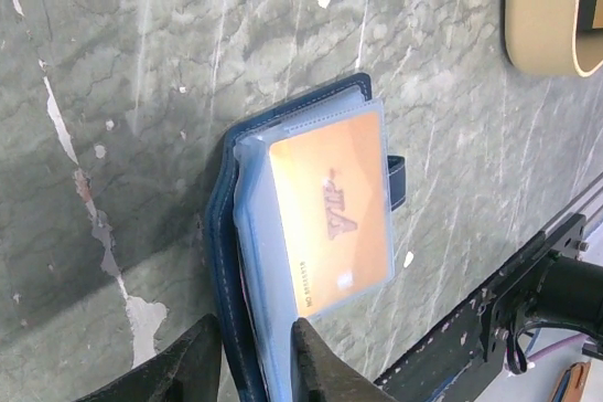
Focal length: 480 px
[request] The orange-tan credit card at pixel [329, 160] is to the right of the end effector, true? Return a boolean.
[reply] true
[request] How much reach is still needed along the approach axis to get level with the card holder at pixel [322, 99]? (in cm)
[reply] 10.2 cm
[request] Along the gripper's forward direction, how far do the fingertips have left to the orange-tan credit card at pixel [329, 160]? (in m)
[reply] 0.081 m
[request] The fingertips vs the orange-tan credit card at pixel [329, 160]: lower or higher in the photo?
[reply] lower
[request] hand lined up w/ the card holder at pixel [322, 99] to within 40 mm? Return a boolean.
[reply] true
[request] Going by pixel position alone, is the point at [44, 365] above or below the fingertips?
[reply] below
